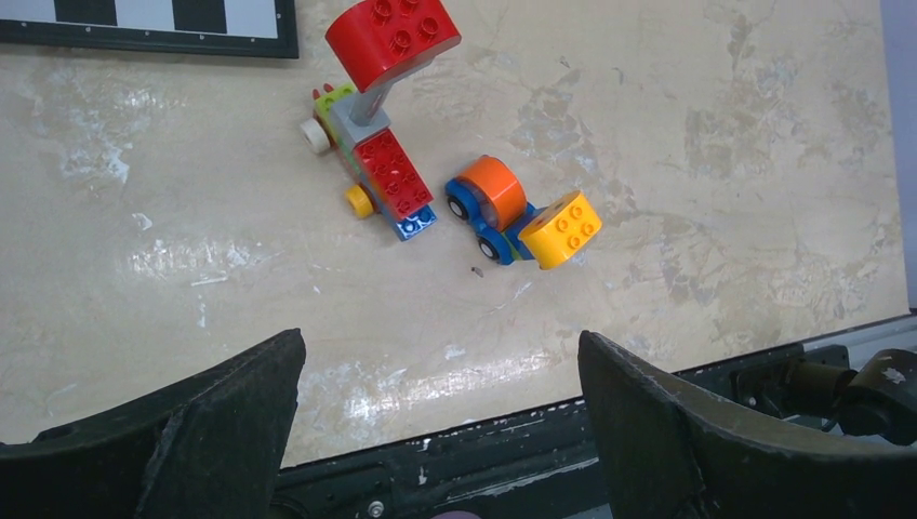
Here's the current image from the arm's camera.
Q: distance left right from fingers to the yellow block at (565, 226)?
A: Right: 8.1 centimeters.
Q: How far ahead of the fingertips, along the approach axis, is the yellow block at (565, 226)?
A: ~16.7 centimeters.
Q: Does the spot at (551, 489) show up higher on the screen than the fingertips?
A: No.
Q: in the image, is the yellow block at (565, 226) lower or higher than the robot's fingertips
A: Higher.
